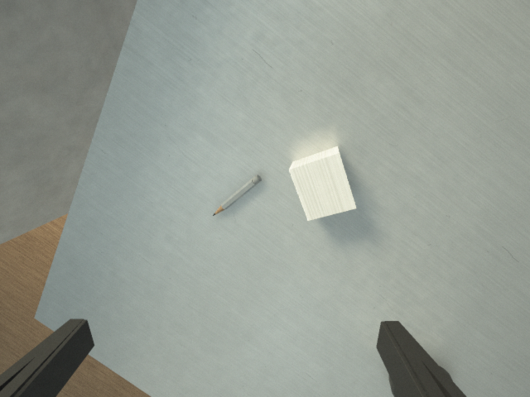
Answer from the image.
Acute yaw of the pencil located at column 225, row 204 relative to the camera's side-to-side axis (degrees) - 42 degrees
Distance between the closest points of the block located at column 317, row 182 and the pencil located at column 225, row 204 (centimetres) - 4.5 centimeters
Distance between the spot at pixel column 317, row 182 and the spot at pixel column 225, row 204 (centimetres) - 13.3 centimeters
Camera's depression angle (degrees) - 64 degrees
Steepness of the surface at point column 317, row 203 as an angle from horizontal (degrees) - 0 degrees
